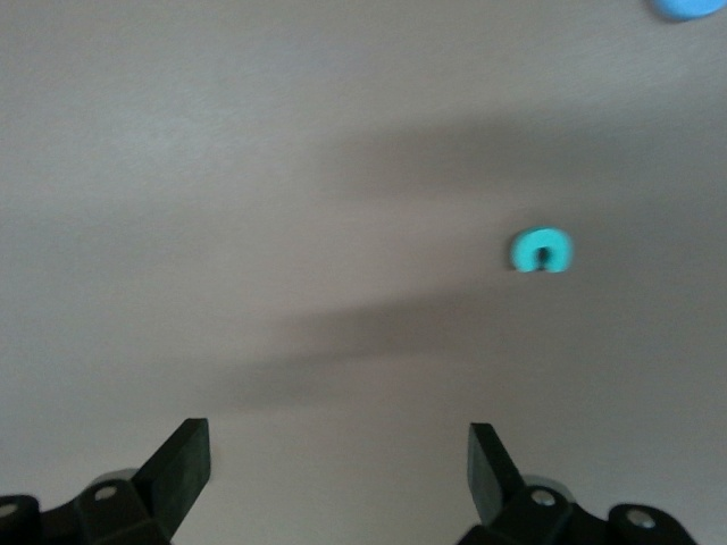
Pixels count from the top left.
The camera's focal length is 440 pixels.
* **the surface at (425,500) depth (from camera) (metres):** 0.279
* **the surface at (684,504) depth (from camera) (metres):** 0.275
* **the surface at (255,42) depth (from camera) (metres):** 0.200
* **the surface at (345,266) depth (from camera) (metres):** 0.232
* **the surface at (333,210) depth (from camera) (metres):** 0.223
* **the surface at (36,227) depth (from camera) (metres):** 0.229
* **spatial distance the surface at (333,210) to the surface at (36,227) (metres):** 0.157
